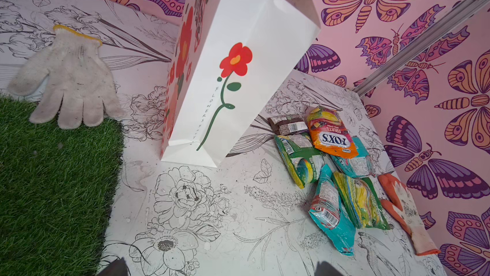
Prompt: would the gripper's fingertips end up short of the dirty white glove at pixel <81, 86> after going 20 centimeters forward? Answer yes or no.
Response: Yes

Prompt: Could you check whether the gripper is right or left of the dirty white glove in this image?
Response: Right

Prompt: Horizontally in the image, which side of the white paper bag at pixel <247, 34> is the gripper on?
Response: Left

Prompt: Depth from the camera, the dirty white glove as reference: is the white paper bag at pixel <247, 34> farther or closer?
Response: Closer

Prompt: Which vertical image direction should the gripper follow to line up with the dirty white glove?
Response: Up

